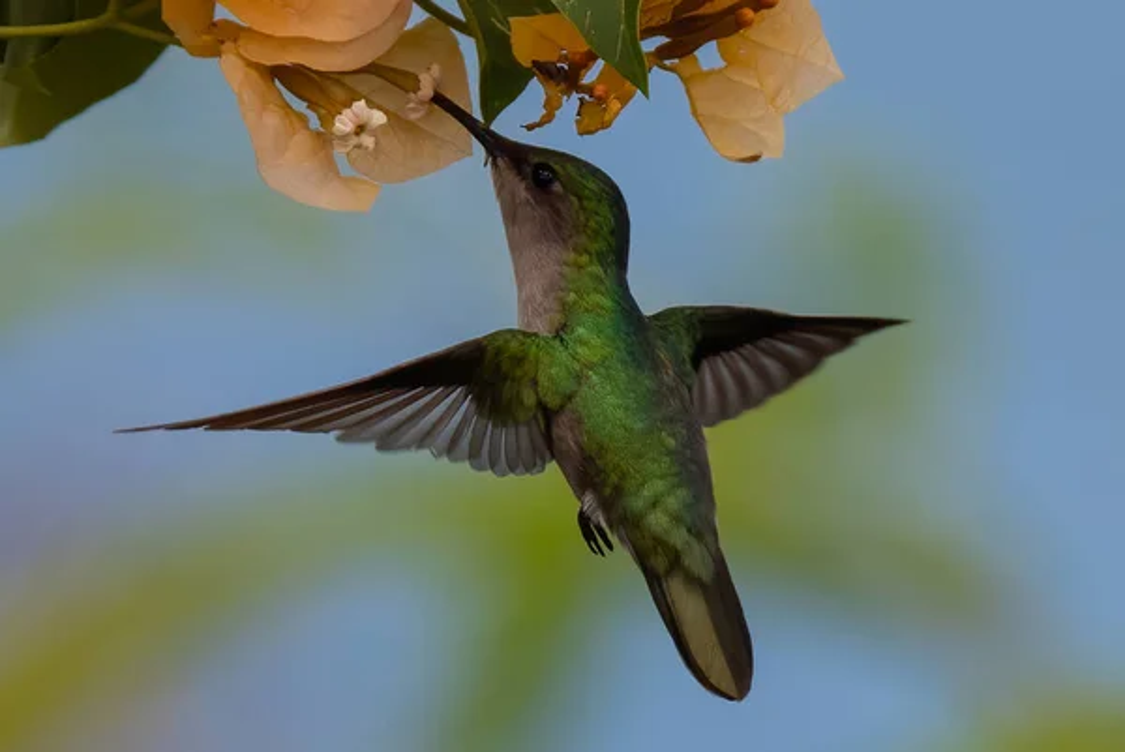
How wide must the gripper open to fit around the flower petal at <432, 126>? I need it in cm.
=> 1.9 centimeters
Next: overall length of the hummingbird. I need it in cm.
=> 8.5 centimeters
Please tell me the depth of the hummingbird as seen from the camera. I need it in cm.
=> 35.6 centimeters
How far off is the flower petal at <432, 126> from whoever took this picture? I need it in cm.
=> 30.7 centimeters
